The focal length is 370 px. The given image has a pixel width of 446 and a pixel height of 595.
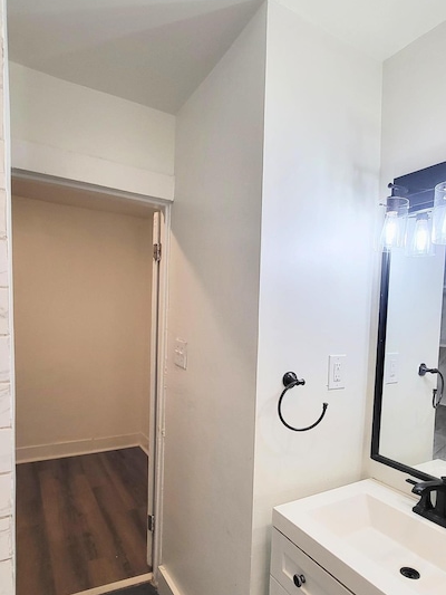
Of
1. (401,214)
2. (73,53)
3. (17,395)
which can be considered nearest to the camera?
(401,214)

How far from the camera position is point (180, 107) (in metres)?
1.94

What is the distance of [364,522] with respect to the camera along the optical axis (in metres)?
1.20

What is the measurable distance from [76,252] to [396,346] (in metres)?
3.17

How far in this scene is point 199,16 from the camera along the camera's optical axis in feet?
4.55

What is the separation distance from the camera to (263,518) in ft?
3.82

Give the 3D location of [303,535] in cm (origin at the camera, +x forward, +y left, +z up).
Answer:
(99, -24, -71)

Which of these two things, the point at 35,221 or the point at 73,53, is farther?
the point at 35,221

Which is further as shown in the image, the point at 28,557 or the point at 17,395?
the point at 17,395

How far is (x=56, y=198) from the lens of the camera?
339 centimetres

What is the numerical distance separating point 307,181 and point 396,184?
381 mm

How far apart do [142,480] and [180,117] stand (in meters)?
2.80

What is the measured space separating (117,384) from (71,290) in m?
1.06

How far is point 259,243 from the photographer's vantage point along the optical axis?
1.21 meters

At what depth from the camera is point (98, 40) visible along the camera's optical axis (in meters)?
1.53

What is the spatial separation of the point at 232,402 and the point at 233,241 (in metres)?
0.59

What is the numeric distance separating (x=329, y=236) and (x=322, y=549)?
1014mm

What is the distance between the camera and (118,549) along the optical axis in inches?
85.1

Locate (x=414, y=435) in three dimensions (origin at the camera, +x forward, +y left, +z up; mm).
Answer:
(1280, -720, -525)

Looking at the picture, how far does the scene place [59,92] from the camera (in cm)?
177

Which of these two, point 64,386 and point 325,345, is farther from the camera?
point 64,386

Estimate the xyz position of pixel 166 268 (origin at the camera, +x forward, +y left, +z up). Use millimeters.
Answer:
(1985, 291, 134)

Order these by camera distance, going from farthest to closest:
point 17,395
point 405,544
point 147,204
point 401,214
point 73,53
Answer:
point 17,395
point 147,204
point 73,53
point 401,214
point 405,544
